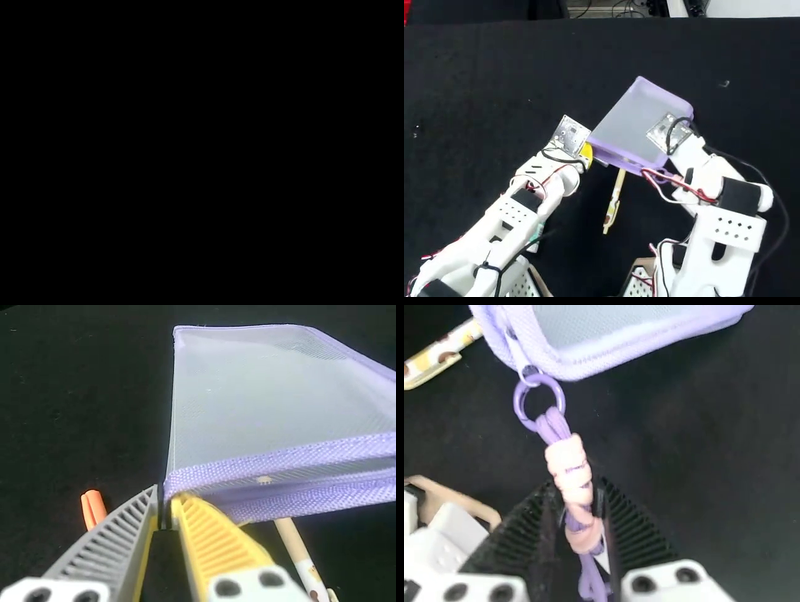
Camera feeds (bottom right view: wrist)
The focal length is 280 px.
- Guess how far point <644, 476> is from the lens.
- roughly 9.7 inches
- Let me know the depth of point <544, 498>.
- roughly 4.6 inches
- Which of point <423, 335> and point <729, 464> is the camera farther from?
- point <729, 464>
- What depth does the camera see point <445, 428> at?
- roughly 7.9 inches
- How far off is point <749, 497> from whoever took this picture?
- roughly 11.1 inches
